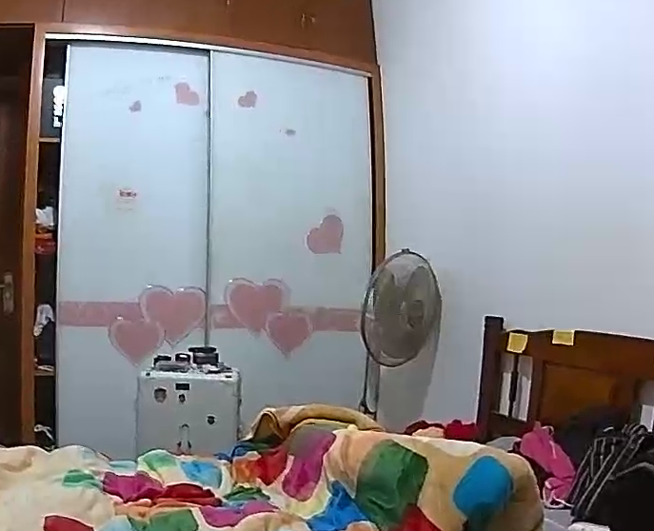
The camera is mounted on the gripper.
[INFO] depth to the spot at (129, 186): 7.4 feet
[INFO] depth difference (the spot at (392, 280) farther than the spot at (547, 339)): 1.4 feet
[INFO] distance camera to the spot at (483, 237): 6.8 feet
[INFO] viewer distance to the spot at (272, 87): 8.4 feet
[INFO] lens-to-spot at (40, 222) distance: 7.1 feet
